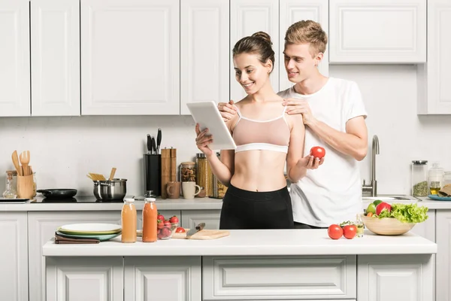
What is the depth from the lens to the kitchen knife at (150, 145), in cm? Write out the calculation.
Edges: (148, 134), (149, 153)
True size parallel to the image plane ≈ 14.8 cm
Size in the image = √((149 − 148)² + (153 − 134)²) = 19 px
Focal length ≈ 610 px
Distance from the camera = focal length × true size ÷ size in the image = 610 × 14.8 ÷ 19 = 475.2 cm
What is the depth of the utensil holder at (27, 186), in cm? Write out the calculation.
Edges: (26, 175), (26, 199)
True size parallel to the image plane ≈ 17.1 cm
Size in the image = 199 − 175 = 24 px
Distance from the camera = focal length × true size ÷ size in the image = 610 × 17.1 ÷ 24 = 434.6 cm
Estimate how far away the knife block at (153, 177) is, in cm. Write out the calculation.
Edges: (154, 153), (154, 195)
True size parallel to the image plane ≈ 30.9 cm
Size in the image = 195 − 153 = 42 px
Distance from the camera = focal length × true size ÷ size in the image = 610 × 30.9 ÷ 42 = 448.8 cm
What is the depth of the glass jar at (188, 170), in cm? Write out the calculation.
Edges: (187, 161), (187, 181)
True size parallel to the image plane ≈ 15.0 cm
Size in the image = 181 − 161 = 20 px
Distance from the camera = focal length × true size ÷ size in the image = 610 × 15.0 ÷ 20 = 457.5 cm
